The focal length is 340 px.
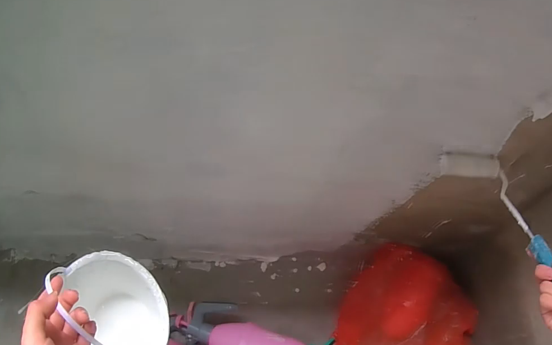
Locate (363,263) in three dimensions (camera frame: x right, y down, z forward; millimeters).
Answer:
(234, 246, 880)

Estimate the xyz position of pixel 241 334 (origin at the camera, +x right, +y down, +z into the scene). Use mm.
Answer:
(-88, 336, 672)

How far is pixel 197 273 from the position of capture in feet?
2.820

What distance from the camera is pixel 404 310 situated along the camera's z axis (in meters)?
0.723

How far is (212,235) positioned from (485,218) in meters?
0.635

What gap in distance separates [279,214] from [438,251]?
0.519 metres

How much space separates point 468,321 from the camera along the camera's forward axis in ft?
2.241

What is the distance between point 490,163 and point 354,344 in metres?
0.520

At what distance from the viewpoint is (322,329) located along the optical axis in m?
0.808

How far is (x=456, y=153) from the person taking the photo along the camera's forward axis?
1.585ft

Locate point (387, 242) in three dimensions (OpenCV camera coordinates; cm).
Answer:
(27.1, 17.1, 79.7)

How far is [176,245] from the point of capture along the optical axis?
799 mm

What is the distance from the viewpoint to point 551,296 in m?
0.270

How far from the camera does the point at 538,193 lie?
0.546 m

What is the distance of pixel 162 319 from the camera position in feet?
1.353
